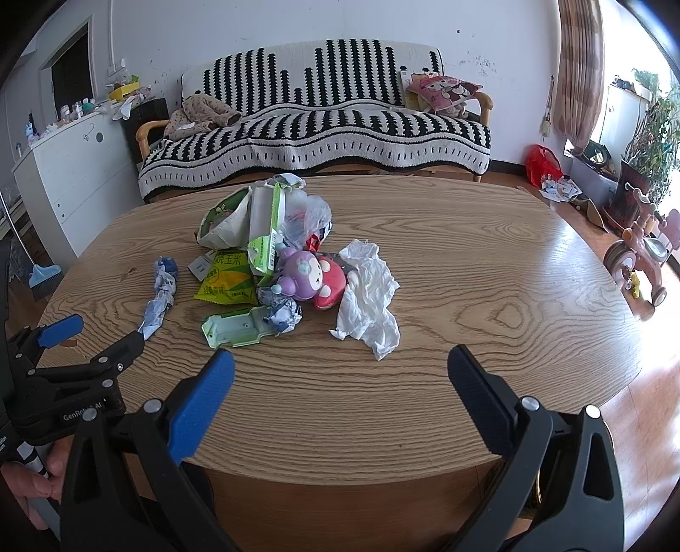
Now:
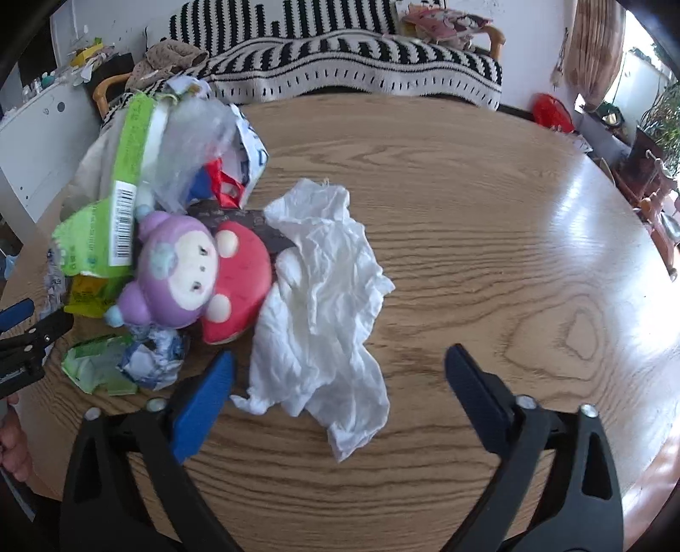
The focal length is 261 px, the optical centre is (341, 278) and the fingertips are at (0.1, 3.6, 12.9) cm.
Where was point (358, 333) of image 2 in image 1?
[385, 302]
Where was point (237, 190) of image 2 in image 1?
[316, 242]
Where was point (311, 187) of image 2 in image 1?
[359, 244]
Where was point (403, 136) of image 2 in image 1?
[407, 211]
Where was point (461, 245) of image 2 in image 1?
[436, 273]
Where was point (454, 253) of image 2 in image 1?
[431, 276]
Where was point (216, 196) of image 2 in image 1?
[308, 244]
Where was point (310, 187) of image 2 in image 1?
[358, 243]
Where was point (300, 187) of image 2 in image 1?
[353, 243]
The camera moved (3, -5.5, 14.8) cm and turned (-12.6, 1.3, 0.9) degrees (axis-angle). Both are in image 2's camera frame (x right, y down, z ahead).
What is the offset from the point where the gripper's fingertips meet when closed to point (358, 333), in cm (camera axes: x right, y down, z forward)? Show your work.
In image 1: (385, 302)
Lens distortion: small
Corrected for the turn = (385, 302) rotated by (12.6, -1.3, -0.9) degrees = (379, 244)
Shift in y = 244 - 333 = -89 px
Pixels from centre = 244 - 278 = -34 px
Depth = (focal length × move down - pixels from centre × move ahead) / shift = (261 × (-5.5) - (-34) × 14.8) / (-89) = (-1435.5 - (-503.2)) / (-89) = -932.3 / (-89) = 10.5 cm
Right of the camera = (x - centre x) × depth / focal length = (358 - 341) × 10.5 / 261 = 0.7 cm
Down from the camera = (y - centre y) × depth / focal length = (333 - 278) × 10.5 / 261 = 2.2 cm
From the fingertips = (right, down, depth) - fingertips = (0.7, 2.2, 10.5) - (0.1, 3.6, 12.9) = (0.6, -1.4, -2.4) cm
Between the fingers? no
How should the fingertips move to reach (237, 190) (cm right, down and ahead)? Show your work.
In image 1: (316, 242)
Lens distortion: too large to triangulate
Depth by eye ≈ 15.6 cm
Right of the camera ≈ -6.9 cm
Down from the camera ≈ -5.9 cm
From the fingertips = (right, down, depth) - fingertips = (-6.9, -5.9, 15.6) - (0.1, 3.6, 12.9) = (-7.0, -9.5, 2.7) cm
Between the fingers? no
